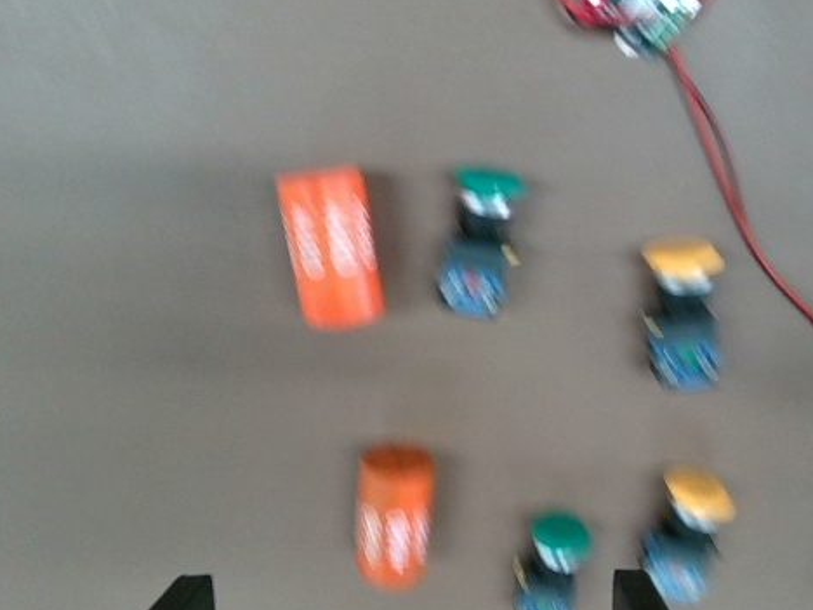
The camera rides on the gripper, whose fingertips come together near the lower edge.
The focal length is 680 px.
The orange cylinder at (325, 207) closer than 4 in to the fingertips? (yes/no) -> no
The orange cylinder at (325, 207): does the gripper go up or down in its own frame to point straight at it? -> up
